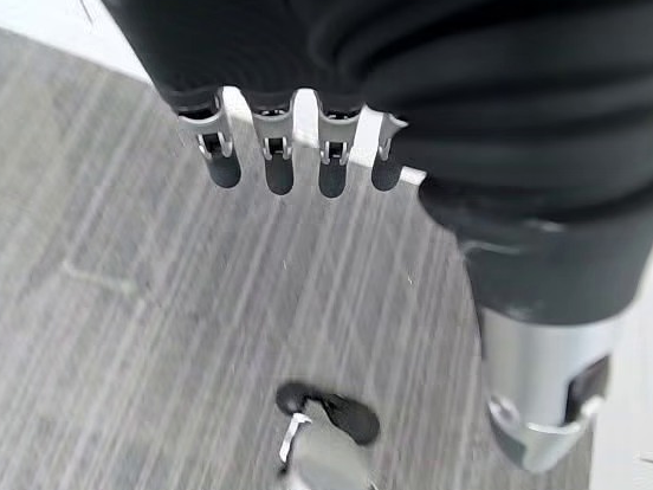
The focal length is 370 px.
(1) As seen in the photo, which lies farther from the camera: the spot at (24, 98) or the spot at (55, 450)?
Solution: The more distant is the spot at (24, 98).
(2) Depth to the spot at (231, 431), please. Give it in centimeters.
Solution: Looks like 57.9 centimetres.
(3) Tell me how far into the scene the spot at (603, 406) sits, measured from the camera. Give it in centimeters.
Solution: About 65.2 centimetres.
